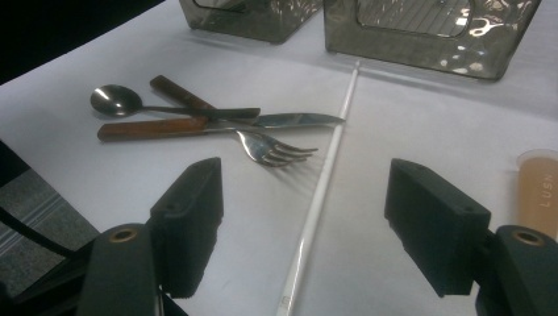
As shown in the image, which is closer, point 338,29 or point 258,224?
point 258,224

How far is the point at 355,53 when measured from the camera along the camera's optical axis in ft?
0.866

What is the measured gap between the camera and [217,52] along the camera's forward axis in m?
0.322

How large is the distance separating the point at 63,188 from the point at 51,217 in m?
1.160

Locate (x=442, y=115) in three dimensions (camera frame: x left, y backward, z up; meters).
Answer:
(-0.118, -0.205, 0.031)

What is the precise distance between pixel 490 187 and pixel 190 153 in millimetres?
198

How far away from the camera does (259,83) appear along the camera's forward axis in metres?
0.267

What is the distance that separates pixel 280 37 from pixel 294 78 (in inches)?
2.80

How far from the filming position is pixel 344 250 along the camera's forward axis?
0.497 feet

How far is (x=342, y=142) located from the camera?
0.202 metres

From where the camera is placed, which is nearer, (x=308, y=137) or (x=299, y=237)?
(x=299, y=237)

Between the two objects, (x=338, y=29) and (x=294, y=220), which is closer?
(x=294, y=220)

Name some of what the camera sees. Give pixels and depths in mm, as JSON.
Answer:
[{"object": "fork", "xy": [273, 150], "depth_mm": 205}, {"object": "knife", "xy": [290, 120], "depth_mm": 216}, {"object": "spoon", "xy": [115, 100], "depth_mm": 264}]

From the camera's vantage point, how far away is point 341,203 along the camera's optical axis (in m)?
0.170

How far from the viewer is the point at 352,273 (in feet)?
0.470

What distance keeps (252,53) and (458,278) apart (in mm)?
285

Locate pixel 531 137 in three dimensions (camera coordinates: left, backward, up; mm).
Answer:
(-160, -180, 13)

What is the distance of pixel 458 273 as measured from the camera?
0.070 metres
